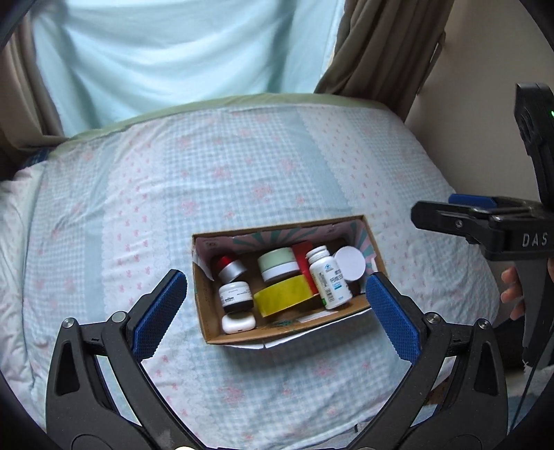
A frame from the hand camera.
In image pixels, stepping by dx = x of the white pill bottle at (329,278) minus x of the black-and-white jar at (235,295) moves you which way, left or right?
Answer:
right
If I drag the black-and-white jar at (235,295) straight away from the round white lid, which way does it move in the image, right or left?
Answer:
left
